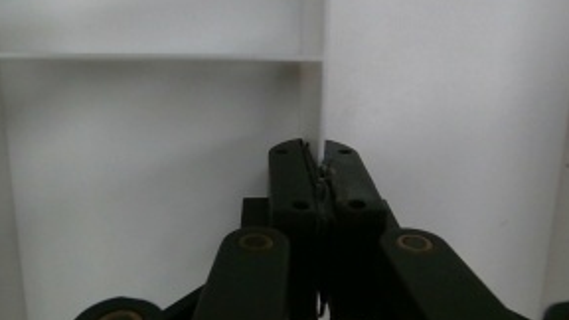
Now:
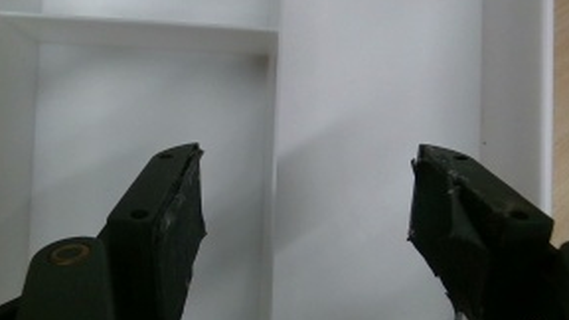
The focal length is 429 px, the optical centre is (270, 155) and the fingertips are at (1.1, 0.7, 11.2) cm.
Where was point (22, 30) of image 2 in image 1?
out of view
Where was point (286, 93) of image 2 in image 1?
[330, 121]
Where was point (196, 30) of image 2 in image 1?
[209, 61]
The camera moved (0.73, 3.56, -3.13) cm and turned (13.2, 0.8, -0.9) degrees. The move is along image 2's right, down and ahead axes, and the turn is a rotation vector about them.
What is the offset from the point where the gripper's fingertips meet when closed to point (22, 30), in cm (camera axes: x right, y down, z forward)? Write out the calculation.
In image 1: out of view, so can't triangulate
Depth by eye ≈ 12.1 cm
Right of the camera = (x − centre x) × depth ÷ focal length = (22 − 270) × 12.1 ÷ 429 = -7.0 cm
Down from the camera = (y − centre y) × depth ÷ focal length = (30 − 155) × 12.1 ÷ 429 = -3.5 cm
Offset = (right, down, depth) − fingertips = (-7.0, -3.5, 12.1) − (1.1, 0.7, 11.2) = (-8.1, -4.2, 0.9) cm
Between the fingers? no
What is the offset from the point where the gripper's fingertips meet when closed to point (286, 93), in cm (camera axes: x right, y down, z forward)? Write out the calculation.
In image 1: (330, 121)
Lens distortion: small
With the camera's turn undone = (330, 121) rotated by (-13.2, -0.8, 0.9) degrees = (324, 221)
Shift in y = 221 − 93 = 128 px
Pixels from centre = 221 − 155 = 66 px
Depth = (focal length × move down − pixels from centre × move ahead) ÷ shift = (429 × 3.56 − 66 × (-3.13)) ÷ 128 = (1527.24 − (-206.58)) ÷ 128 = 1733.82 ÷ 128 = 13.5 cm
Right of the camera = (x − centre x) × depth ÷ focal length = (286 − 270) × 13.5 ÷ 429 = 0.5 cm
Down from the camera = (y − centre y) × depth ÷ focal length = (93 − 155) × 13.5 ÷ 429 = -2.0 cm
Offset = (right, down, depth) − fingertips = (0.5, -2.0, 13.5) − (1.1, 0.7, 11.2) = (-0.6, -2.7, 2.3) cm
Between the fingers? no
